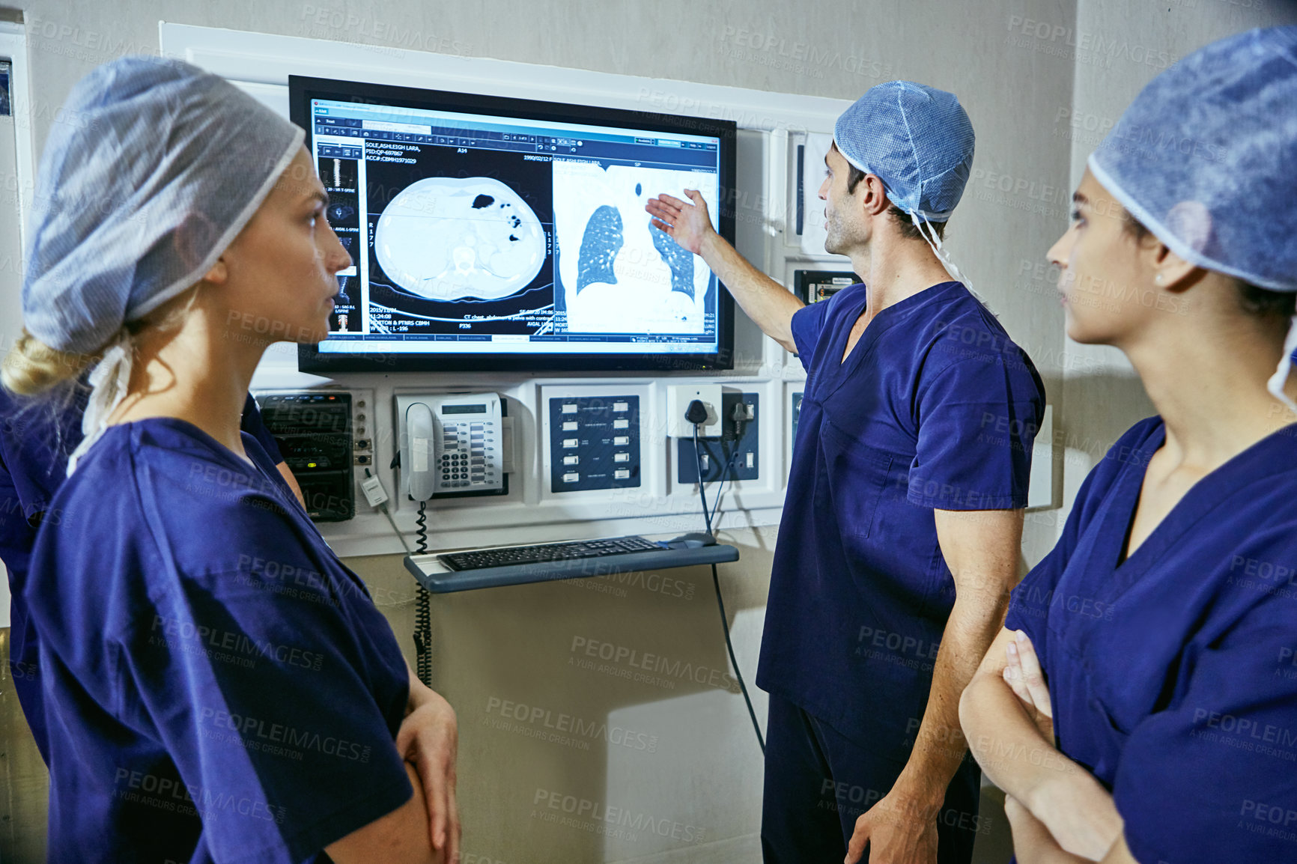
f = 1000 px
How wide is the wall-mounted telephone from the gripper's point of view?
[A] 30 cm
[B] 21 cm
[B] 21 cm

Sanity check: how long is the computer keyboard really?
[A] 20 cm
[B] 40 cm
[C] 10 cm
[B] 40 cm

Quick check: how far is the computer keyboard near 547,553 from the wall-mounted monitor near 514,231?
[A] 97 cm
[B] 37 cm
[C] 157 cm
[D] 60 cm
[D] 60 cm

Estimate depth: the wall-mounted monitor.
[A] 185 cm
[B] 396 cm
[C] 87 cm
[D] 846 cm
[A] 185 cm

